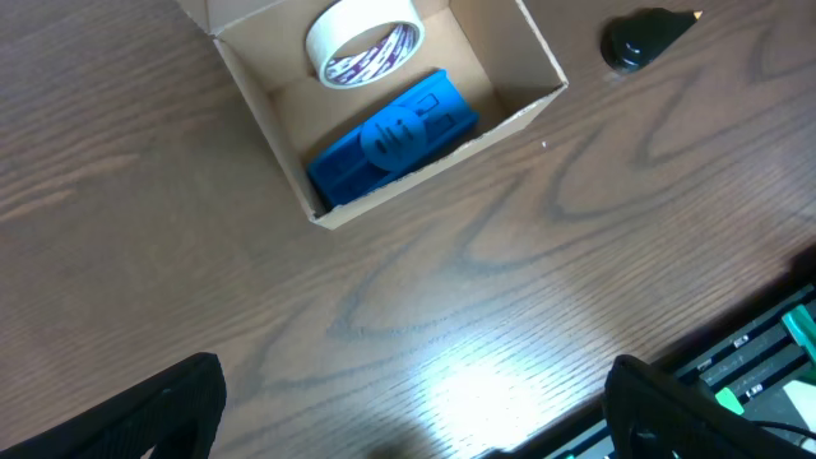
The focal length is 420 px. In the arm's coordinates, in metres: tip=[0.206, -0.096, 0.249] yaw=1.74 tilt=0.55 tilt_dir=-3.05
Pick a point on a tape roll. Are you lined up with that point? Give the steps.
Tape roll: at (344, 70)
Where the gripper would land: (393, 298)
Gap right in the picture ~ -0.043 m
Gap up in the picture ~ 0.184 m
Picture right, in the arm's axes = (cos(yaw), sin(yaw)) = (cos(1.74), sin(1.74)) = (-0.168, 0.986)
Picture up, in the arm's axes = (-sin(yaw), cos(yaw)) = (-0.986, -0.168)
Move = gap right * picture right + gap up * picture up = -0.043 * (-0.168, 0.986) + 0.184 * (-0.986, -0.168) = (-0.174, -0.073) m
New position = tip + move = (0.206, -0.096) + (-0.174, -0.073) = (0.032, -0.169) m
Distance to move = sqrt((-0.174)**2 + (-0.073)**2) = 0.189 m
Lined up (within 0.02 m)? 0.189 >= 0.02, so no
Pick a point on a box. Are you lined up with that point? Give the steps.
Box: at (486, 43)
Where the gripper would land: (393, 298)
Gap right in the picture ~ 0.074 m
Gap up in the picture ~ 0.216 m
Picture right, in the arm's axes = (cos(yaw), sin(yaw)) = (cos(1.74), sin(1.74)) = (-0.168, 0.986)
Picture up, in the arm's axes = (-sin(yaw), cos(yaw)) = (-0.986, -0.168)
Move = gap right * picture right + gap up * picture up = 0.074 * (-0.168, 0.986) + 0.216 * (-0.986, -0.168) = (-0.225, 0.037) m
New position = tip + move = (0.206, -0.096) + (-0.225, 0.037) = (-0.019, -0.059) m
Distance to move = sqrt((-0.225)**2 + 0.037**2) = 0.228 m
Lined up (within 0.02 m)? 0.228 >= 0.02, so no
